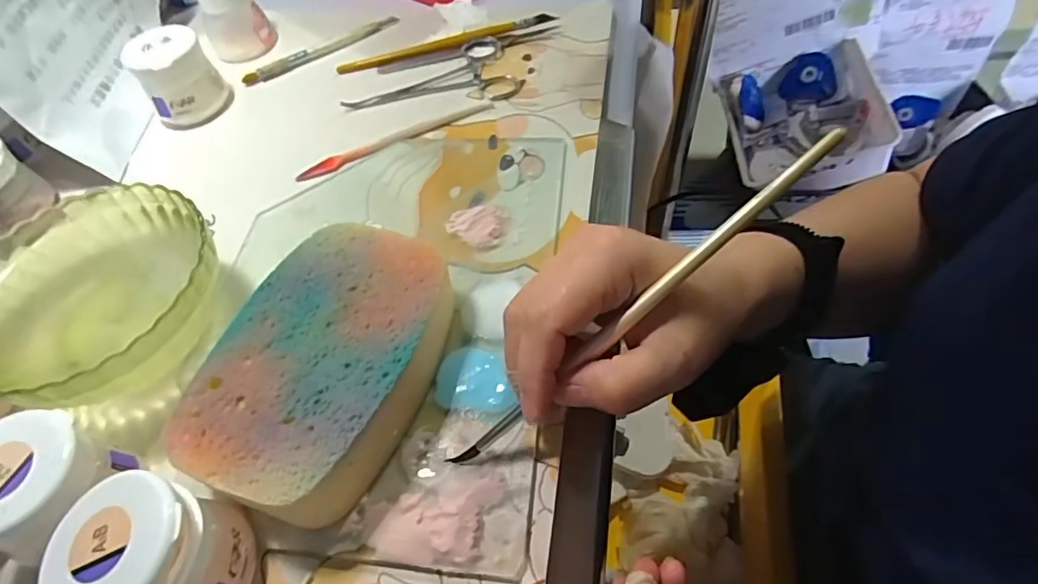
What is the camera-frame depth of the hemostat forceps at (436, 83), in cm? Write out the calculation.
Edge pixels: (347, 110), (501, 40)
Actual size parallel to the image plane ≈ 12.2 cm
Apparent size = √((501 − 347)² + (110 − 40)²) = 169 px
Focal length ≈ 560 px
Depth = focal length × actual size / apparent size = 560 × 12.2 / 169 = 40.4 cm
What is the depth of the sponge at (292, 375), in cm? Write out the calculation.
Edge pixels: (413, 237), (236, 500)
Actual size parallel to the image plane ≈ 14.3 cm
Apparent size = √((413 − 236)² + (500 − 237)²) = 317 px
Depth = focal length × actual size / apparent size = 560 × 14.3 / 317 = 25.3 cm
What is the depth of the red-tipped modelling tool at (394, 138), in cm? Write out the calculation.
Edge pixels: (295, 179), (486, 102)
Actual size parallel to the image plane ≈ 13.7 cm
Apparent size = √((486 − 295)² + (179 − 102)²) = 206 px
Depth = focal length × actual size / apparent size = 560 × 13.7 / 206 = 37.2 cm
